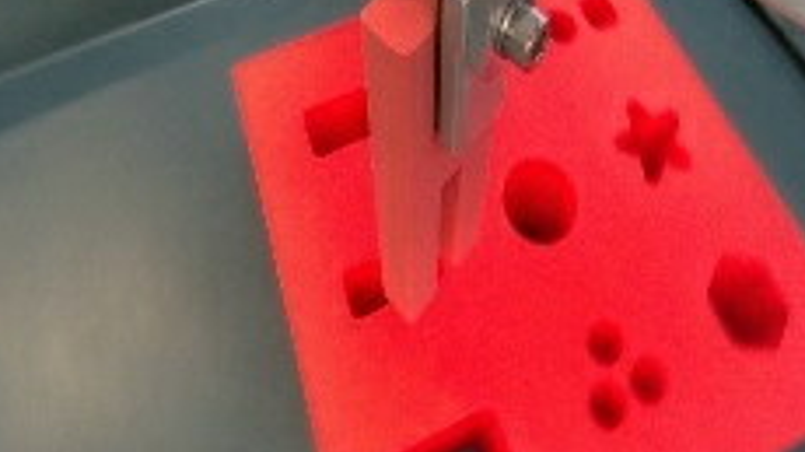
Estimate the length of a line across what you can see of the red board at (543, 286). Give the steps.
Physical span ≈ 23.0 cm
Edges: (302, 376), (778, 199)
Span in the image = sqrt((778 - 302)^2 + (376 - 199)^2) = 508 px
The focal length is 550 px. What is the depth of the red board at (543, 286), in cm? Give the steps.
Depth = focal length * physical span / span in the image = 550 * 23.0 / 508 = 24.9 cm
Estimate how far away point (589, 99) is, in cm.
28.3
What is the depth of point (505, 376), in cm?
22.5
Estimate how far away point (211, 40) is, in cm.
36.4
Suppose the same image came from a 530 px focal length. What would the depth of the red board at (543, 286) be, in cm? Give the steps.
Depth = focal length * physical span / span in the image = 530 * 23.0 / 508 = 24.0 cm
